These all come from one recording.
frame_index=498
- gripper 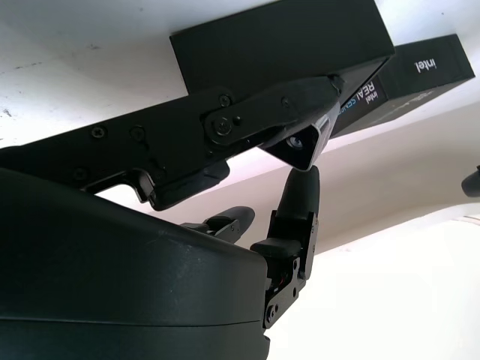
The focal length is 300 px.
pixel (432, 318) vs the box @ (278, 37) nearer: the box @ (278, 37)
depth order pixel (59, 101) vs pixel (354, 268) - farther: pixel (354, 268)
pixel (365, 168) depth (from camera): 91.5 centimeters
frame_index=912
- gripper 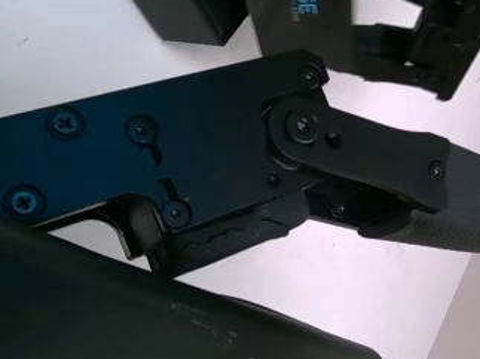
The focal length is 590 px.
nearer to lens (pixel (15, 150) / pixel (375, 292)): pixel (15, 150)
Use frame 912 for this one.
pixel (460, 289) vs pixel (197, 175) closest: pixel (197, 175)
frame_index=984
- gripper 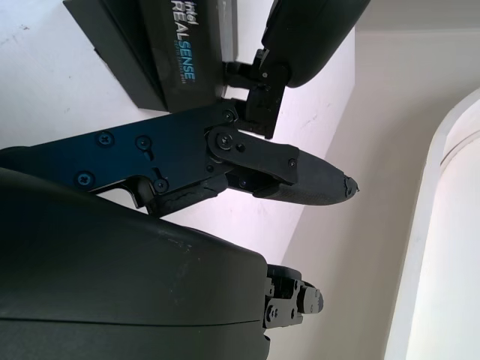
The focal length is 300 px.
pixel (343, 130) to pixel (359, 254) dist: 43.3 centimeters
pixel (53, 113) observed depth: 20.3 centimeters
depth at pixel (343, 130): 103.9 centimeters
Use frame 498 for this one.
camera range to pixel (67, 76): 12.5 centimeters
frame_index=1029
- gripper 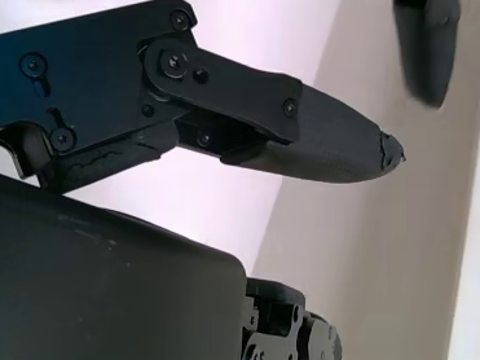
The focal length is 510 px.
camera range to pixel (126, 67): 8.4 centimeters
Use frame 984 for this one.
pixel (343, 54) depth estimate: 86.8 centimeters
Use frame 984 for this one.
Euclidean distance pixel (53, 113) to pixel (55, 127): 1.0 centimeters
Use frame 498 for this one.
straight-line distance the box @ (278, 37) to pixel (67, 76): 9.2 centimeters
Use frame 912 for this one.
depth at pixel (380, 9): 43.4 centimeters
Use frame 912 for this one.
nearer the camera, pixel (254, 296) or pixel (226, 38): pixel (226, 38)
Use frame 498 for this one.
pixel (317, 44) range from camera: 13.0 centimeters
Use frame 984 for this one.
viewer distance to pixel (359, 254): 85.5 centimeters
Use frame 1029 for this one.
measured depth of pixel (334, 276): 85.4 centimeters
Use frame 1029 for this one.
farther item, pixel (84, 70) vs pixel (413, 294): pixel (413, 294)
